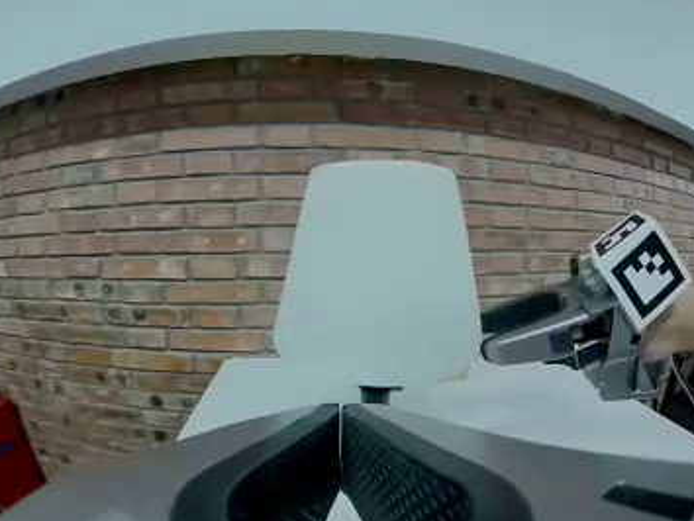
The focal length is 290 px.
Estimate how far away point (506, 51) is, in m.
0.493
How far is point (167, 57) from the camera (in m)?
0.509
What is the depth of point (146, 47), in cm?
45.8
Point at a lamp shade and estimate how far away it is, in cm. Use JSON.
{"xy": [377, 306], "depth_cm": 21.1}
